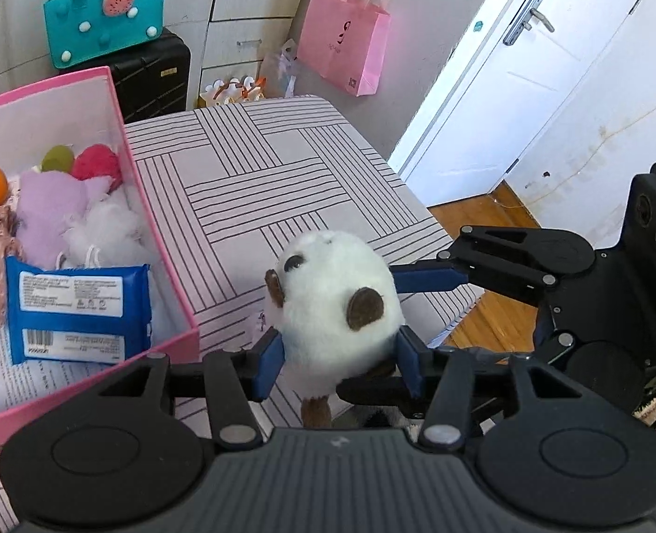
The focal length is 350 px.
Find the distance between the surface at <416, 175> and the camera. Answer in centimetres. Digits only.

116.4

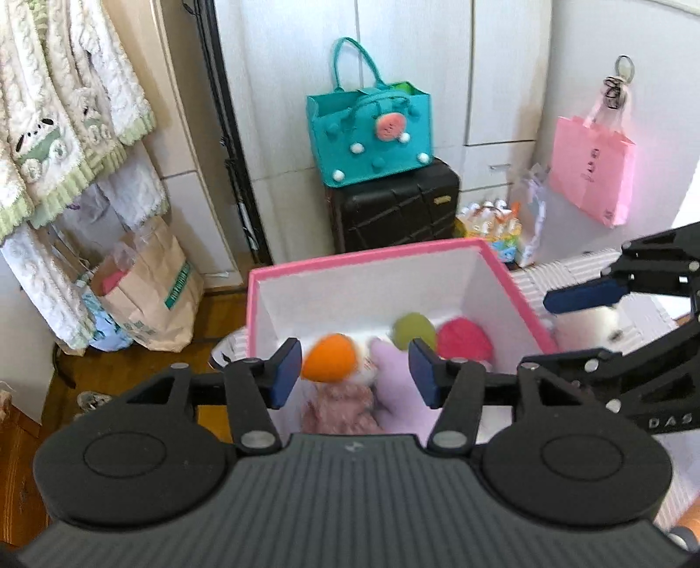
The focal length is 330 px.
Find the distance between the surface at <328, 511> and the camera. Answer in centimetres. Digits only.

4.0

